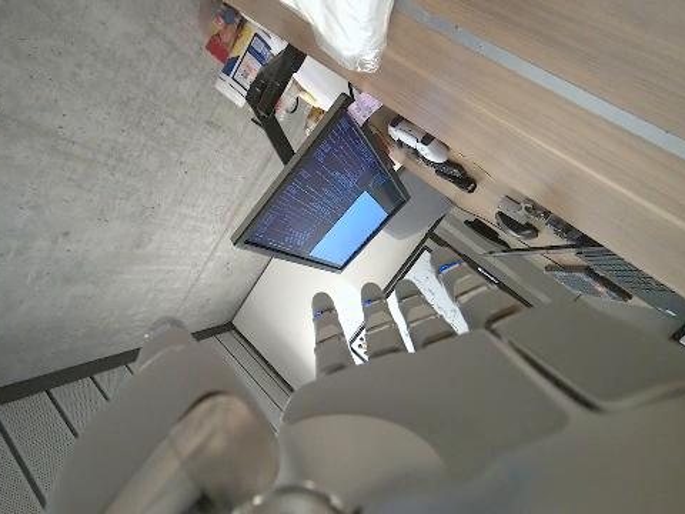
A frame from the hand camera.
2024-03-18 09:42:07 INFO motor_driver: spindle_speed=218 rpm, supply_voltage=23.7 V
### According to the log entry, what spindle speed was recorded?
218 rpm

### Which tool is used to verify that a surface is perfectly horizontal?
A spirit level

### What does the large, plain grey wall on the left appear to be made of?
Bare concrete

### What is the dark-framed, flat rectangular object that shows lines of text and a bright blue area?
It is a computer monitor that is switched on.

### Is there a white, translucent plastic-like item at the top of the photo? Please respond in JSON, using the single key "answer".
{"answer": "yes"}

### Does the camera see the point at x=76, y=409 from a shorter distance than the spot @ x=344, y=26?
nope

